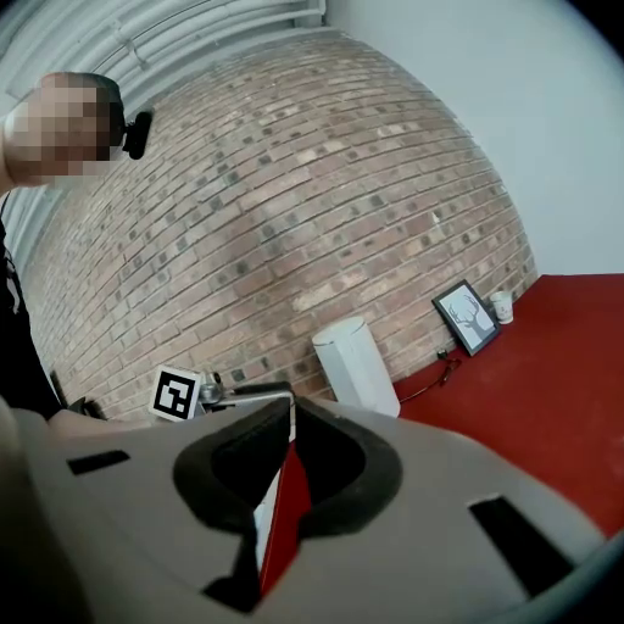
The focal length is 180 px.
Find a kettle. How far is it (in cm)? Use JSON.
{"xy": [355, 366], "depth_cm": 36.0}
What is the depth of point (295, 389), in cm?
54.0
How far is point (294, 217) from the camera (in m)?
0.51
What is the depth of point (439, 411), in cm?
31.4
